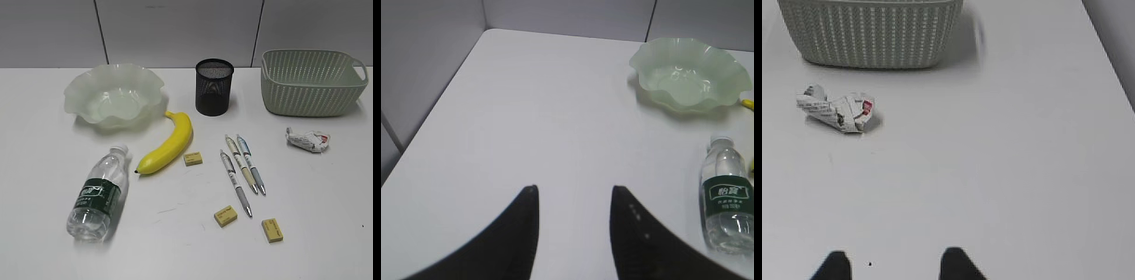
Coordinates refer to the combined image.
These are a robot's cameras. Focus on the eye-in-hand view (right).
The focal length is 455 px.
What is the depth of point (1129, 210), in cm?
40.0
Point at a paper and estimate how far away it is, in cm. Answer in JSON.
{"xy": [839, 110], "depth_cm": 44.1}
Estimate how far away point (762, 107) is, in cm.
47.2
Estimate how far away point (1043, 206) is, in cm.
40.1
